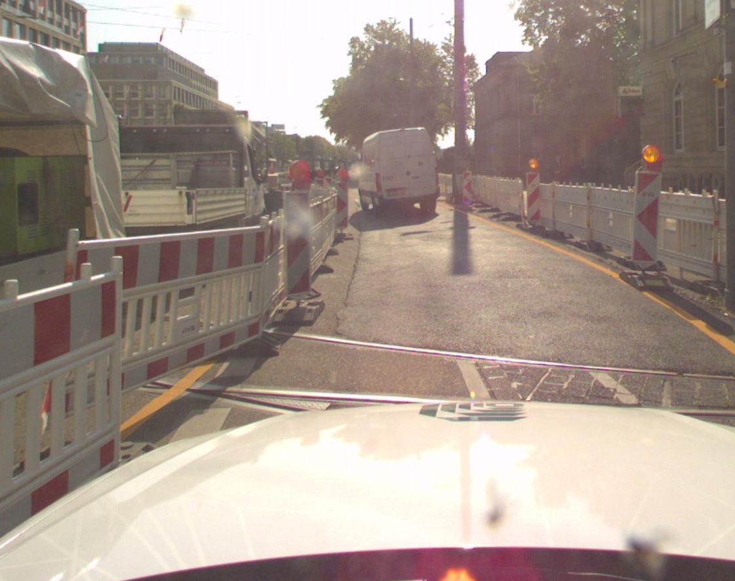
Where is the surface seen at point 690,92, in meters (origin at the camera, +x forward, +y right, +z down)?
(19.76, 11.12, -6.51)

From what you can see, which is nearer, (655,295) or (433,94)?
(655,295)

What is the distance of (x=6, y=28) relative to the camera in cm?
7403

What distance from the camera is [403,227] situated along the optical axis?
15.5 m

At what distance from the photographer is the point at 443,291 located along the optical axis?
7.33 metres

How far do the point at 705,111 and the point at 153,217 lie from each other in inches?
718

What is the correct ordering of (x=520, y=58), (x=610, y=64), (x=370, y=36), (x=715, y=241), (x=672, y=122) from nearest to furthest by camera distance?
(x=715, y=241)
(x=672, y=122)
(x=610, y=64)
(x=520, y=58)
(x=370, y=36)

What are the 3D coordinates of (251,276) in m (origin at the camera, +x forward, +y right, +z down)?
(5.62, -0.92, -0.14)

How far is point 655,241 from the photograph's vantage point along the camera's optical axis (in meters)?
7.10

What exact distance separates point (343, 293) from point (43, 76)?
405 centimetres

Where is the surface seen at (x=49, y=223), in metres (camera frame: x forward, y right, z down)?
(5.57, -2.50, -0.57)

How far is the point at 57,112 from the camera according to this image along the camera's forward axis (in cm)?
504

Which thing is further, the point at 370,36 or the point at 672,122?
the point at 370,36

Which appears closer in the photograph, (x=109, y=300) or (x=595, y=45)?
(x=109, y=300)

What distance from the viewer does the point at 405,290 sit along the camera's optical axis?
24.8 feet

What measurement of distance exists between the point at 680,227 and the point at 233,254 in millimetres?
5436

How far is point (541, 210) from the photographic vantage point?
44.3 ft

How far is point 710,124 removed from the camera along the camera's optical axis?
18.8 m

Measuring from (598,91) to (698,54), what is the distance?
2429 centimetres

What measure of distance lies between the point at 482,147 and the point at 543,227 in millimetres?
50858

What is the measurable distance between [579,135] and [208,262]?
176 ft

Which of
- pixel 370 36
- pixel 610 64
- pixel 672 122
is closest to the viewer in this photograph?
pixel 672 122

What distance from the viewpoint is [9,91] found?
4.72 meters
